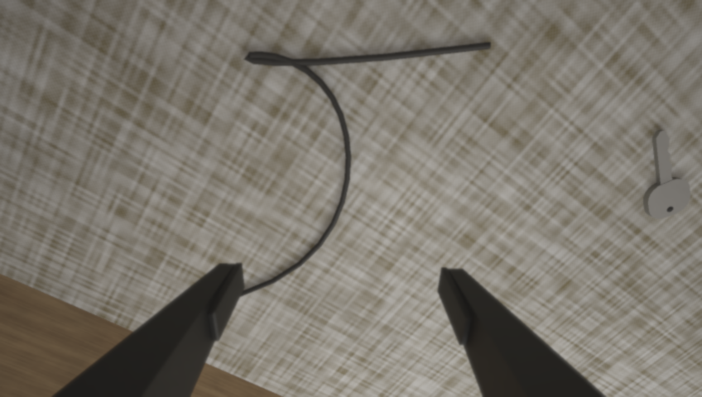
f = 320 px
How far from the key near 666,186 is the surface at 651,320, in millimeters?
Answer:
108 mm
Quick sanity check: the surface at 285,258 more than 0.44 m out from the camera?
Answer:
No
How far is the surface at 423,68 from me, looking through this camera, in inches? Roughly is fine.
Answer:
6 in
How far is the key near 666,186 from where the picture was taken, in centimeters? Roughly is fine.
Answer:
19 cm
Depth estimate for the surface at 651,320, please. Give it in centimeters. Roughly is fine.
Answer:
23 cm
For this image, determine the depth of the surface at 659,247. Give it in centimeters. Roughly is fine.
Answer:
20 cm
